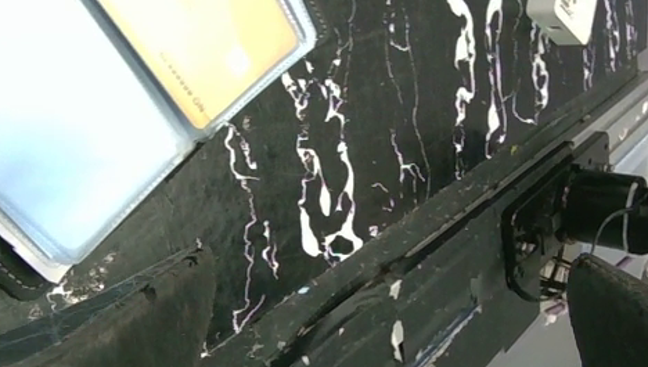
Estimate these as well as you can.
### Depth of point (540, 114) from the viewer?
45.2 cm.

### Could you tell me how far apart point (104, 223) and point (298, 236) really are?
9.9 cm.

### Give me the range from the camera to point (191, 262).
14.1 cm.

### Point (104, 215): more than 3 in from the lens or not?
Yes.

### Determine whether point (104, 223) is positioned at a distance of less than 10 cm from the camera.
No.

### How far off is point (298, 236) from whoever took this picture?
28.0 cm.

